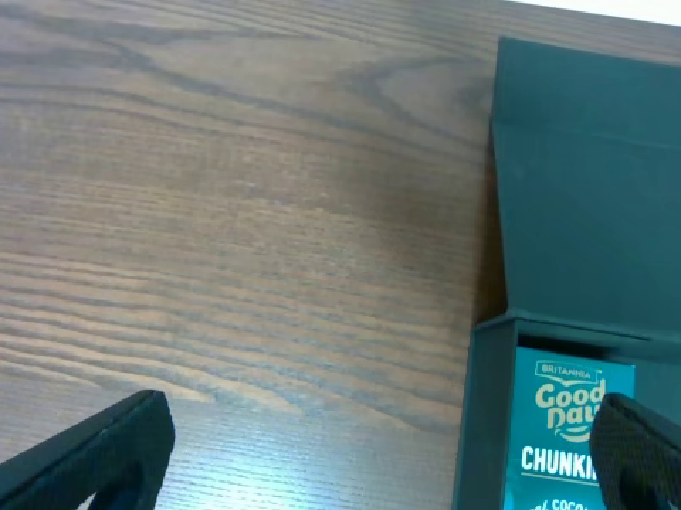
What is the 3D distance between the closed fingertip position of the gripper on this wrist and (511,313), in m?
0.165

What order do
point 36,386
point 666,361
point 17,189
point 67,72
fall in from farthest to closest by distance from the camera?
point 67,72 > point 17,189 > point 36,386 > point 666,361

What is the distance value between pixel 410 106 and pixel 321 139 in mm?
75

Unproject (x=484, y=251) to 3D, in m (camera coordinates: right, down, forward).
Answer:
(0.105, -0.002, 0.329)

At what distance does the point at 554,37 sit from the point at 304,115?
8.64 inches

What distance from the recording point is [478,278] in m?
0.324

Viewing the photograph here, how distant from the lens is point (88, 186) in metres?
0.350

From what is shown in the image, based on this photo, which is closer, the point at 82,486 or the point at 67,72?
the point at 82,486

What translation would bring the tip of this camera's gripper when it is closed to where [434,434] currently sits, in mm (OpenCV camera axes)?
(56, 85, 205)

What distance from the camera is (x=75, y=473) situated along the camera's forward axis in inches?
2.79

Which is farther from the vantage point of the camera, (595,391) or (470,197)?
(470,197)

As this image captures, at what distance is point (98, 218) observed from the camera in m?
0.343

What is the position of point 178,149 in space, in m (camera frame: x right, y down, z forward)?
(-0.121, -0.079, 0.355)

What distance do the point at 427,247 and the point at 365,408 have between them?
4.73 inches

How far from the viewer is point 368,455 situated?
0.299 meters

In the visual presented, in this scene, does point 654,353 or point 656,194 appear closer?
point 654,353

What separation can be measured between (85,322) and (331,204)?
0.186m

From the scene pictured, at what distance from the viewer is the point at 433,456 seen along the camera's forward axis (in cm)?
29.7

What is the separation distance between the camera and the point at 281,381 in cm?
31.2

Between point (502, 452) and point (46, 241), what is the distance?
0.329 metres

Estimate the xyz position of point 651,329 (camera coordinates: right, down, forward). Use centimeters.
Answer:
(16.9, 4.1, 23.5)

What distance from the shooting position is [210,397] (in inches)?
12.25

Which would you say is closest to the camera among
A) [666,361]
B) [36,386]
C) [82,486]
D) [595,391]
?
[82,486]

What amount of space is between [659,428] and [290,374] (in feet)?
0.858

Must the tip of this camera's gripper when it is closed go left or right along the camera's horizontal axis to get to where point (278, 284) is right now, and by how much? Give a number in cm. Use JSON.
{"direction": "left", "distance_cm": 4.9}

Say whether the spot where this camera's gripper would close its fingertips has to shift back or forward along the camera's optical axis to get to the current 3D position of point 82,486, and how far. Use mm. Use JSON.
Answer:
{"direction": "back", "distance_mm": 22}

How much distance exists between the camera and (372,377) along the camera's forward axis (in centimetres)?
31.0
